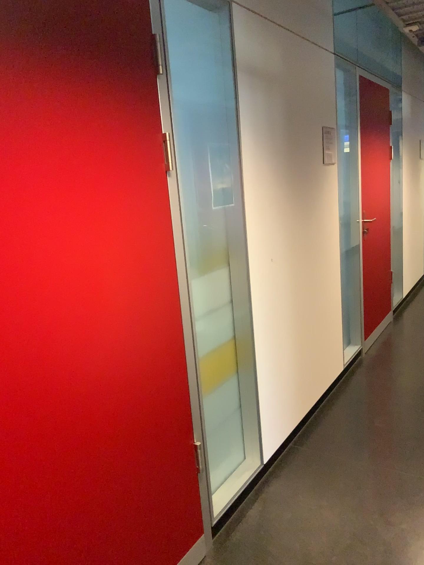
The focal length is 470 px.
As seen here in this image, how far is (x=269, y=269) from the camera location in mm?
2264

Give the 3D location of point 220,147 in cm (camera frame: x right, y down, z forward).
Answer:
(4, -57, 207)

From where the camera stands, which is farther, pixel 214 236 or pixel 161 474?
pixel 214 236

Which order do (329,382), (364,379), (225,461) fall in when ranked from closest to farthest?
1. (225,461)
2. (329,382)
3. (364,379)

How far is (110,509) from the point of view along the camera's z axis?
142 cm

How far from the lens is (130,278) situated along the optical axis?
57.5 inches

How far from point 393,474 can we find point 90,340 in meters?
1.70

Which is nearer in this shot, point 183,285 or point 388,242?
point 183,285

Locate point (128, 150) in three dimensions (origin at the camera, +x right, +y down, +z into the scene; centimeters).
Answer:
(-25, -38, 143)

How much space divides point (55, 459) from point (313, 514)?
1.29m

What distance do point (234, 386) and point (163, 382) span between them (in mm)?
650

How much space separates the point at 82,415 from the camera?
4.30 feet

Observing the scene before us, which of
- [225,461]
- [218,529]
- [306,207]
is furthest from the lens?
[306,207]

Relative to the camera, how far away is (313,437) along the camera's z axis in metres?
2.63

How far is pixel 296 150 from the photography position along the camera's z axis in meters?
2.50

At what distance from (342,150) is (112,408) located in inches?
97.4

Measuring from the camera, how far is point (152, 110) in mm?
1512

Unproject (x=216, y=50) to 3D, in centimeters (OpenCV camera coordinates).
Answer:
(2, -94, 195)

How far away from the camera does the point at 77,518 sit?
1309mm

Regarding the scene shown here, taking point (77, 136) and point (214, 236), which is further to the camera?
point (214, 236)

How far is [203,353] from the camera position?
6.62 feet

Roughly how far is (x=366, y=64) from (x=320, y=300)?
6.44ft

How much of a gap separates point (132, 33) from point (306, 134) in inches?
56.3
